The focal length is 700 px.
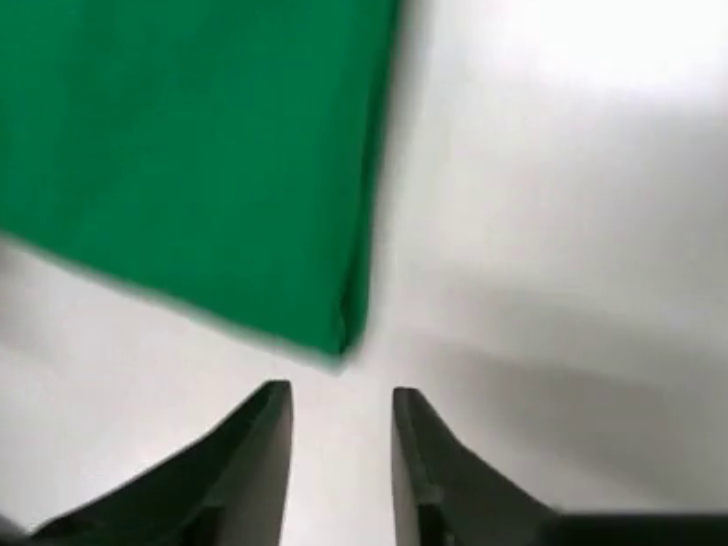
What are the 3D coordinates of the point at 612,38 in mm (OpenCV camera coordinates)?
(59, -56, 170)

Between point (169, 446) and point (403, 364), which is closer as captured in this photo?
point (403, 364)

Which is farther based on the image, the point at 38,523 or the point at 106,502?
the point at 38,523

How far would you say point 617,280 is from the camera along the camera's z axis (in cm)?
18.5

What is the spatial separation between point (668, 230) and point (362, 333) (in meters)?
0.10

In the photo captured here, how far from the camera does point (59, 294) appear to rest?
314mm

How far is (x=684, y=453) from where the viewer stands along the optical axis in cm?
18.8

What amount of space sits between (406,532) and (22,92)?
0.23 m

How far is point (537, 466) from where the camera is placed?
0.21 meters

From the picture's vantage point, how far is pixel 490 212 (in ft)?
0.65

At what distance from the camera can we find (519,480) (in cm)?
21.8

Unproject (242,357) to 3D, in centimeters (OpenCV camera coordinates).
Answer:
(-4.6, 3.2, 26.6)

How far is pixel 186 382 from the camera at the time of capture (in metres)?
0.29

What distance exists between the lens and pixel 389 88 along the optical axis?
203 mm

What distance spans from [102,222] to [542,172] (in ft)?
0.53

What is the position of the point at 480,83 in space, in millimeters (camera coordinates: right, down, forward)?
(31, -50, 190)

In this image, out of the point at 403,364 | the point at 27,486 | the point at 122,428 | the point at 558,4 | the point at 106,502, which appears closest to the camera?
the point at 106,502

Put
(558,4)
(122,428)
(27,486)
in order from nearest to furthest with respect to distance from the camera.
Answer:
(558,4), (122,428), (27,486)

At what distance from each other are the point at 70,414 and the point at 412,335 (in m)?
0.20

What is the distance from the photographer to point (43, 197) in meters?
0.27

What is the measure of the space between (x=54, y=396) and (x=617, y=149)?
287 millimetres

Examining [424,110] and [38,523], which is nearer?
[424,110]
